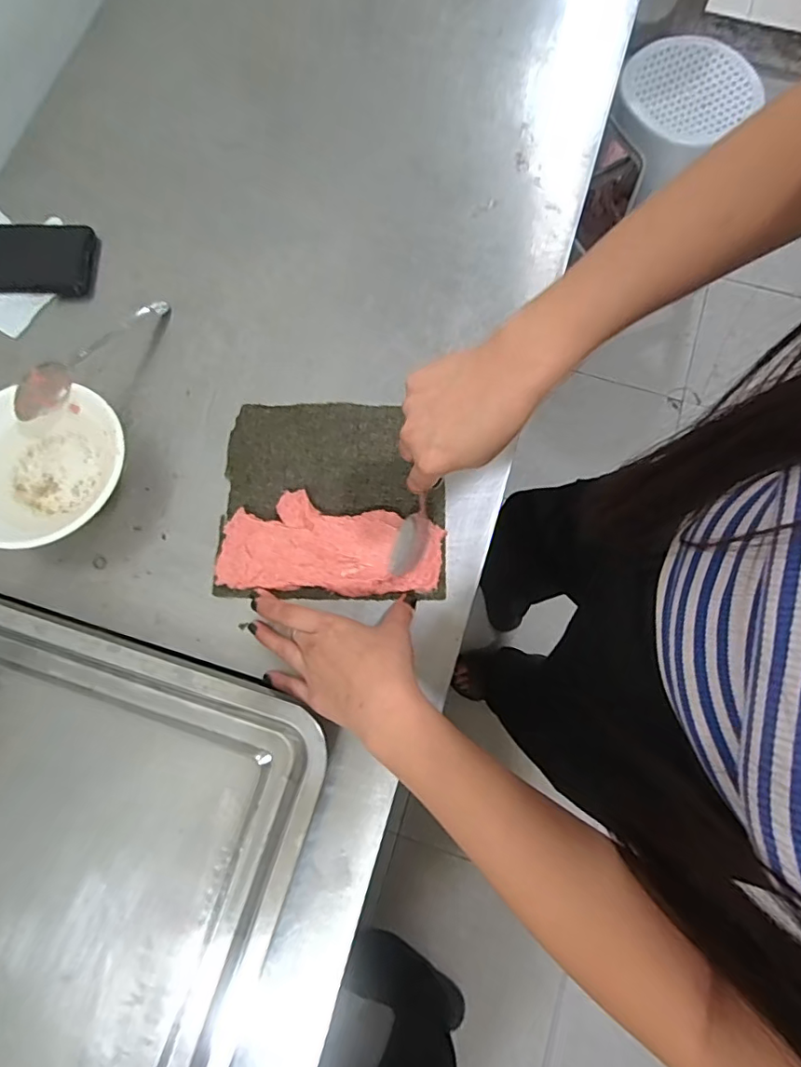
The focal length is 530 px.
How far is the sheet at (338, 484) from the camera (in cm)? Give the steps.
Edges: (227, 501), (415, 501)
Actual size parallel to the image plane ≈ 16.4 cm
Size in the image = 415 - 227 = 188 px
Depth = focal length × actual size / size in the image = 530 × 16.4 / 188 = 46.2 cm
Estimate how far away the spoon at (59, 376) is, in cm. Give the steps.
Edges: (18, 419), (159, 301)
Actual size parallel to the image plane ≈ 16.6 cm
Size in the image = √((159 - 18)² + (419 - 301)²) = 184 px
Depth = focal length × actual size / size in the image = 530 × 16.6 / 184 = 47.8 cm
